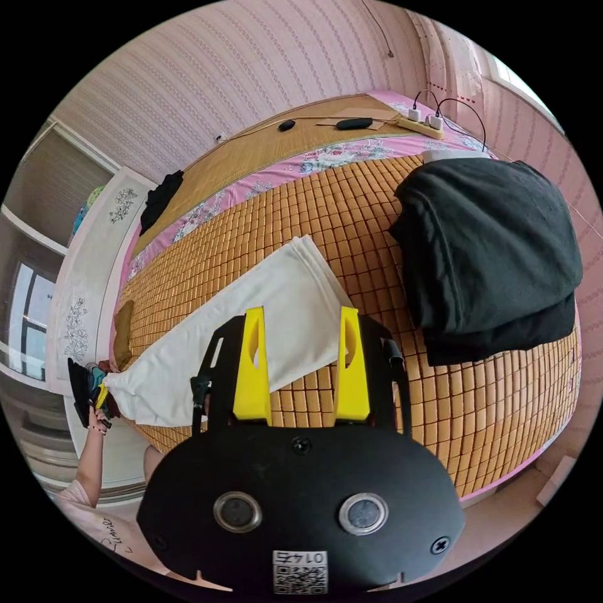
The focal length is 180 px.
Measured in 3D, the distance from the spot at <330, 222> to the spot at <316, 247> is seven centimetres.
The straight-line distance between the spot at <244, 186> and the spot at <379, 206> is forty-five centimetres.
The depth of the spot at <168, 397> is thirty-six centimetres.
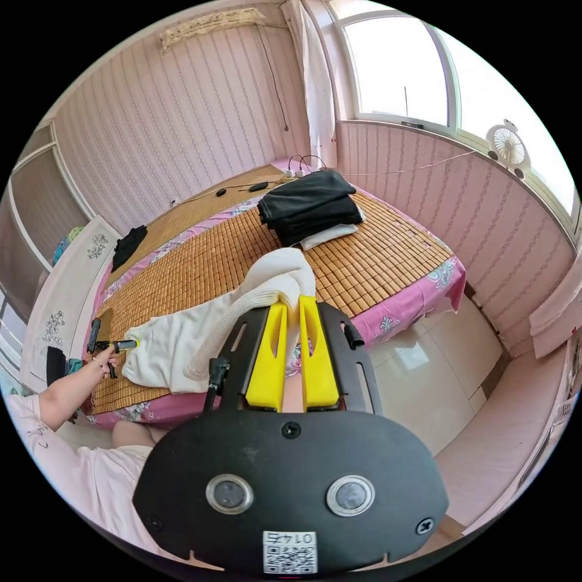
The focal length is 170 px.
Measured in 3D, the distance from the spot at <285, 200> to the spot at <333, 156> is one hundred thirty-eight centimetres.
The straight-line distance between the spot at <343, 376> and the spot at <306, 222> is forty-eight centimetres.
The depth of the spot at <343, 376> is seven centimetres.
